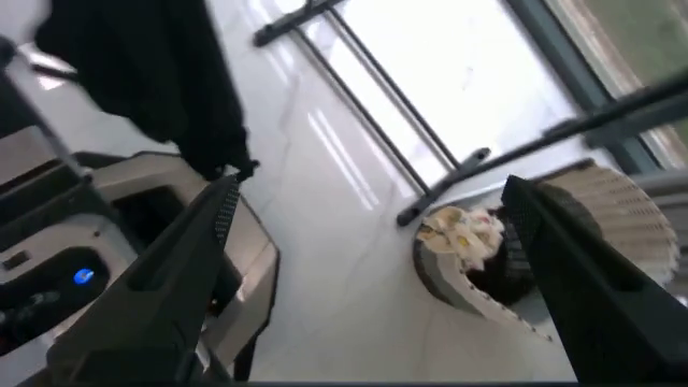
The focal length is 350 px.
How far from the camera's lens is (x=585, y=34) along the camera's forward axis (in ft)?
4.081

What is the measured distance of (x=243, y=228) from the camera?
74.2 cm

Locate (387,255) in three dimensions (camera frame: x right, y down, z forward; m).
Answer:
(0.134, 0.191, 1.061)

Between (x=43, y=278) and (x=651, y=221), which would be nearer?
(x=43, y=278)

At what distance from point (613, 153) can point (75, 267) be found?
5.247ft

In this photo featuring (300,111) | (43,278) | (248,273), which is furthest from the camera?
(300,111)

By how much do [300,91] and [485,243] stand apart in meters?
0.731

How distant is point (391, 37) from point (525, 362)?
115.3cm

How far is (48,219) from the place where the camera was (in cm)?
39.3

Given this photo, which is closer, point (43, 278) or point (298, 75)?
point (43, 278)

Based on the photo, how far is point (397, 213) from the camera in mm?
1088

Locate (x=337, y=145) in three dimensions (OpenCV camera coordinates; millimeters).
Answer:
(-20, -145, 1079)

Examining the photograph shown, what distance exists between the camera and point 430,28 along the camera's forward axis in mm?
1223

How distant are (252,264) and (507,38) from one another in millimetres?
1222

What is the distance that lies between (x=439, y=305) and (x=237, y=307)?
2.071ft

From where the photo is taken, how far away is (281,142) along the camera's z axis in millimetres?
1042

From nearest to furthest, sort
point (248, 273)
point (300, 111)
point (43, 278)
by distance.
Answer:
point (43, 278) < point (248, 273) < point (300, 111)

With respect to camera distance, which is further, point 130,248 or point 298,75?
point 298,75

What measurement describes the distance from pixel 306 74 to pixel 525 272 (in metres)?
0.897

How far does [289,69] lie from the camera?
3.561ft

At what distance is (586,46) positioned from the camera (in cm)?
126.2

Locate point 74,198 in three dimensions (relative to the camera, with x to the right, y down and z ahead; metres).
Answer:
(-0.322, 0.007, 0.411)

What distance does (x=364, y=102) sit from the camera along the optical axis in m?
1.124
